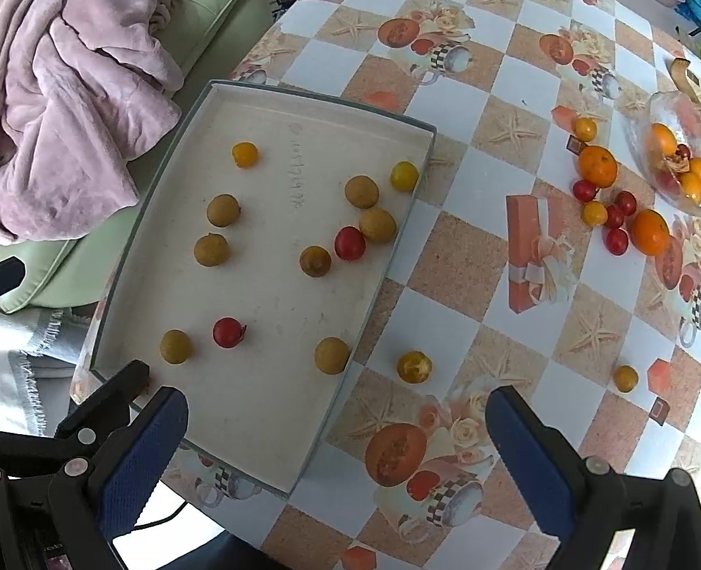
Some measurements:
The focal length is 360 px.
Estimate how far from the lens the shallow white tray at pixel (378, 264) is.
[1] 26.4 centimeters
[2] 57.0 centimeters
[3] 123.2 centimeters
[1] 26.4 centimeters
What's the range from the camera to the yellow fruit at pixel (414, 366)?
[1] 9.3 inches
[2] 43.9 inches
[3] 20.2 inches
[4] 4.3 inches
[1] 9.3 inches
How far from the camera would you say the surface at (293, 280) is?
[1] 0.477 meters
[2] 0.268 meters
[2] 0.268 meters
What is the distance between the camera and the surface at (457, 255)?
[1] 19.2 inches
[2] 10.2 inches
[2] 10.2 inches
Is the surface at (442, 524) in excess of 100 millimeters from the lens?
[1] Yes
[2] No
[1] Yes
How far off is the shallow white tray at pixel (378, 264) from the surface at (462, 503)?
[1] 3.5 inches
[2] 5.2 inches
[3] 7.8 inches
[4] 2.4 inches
[3] 7.8 inches
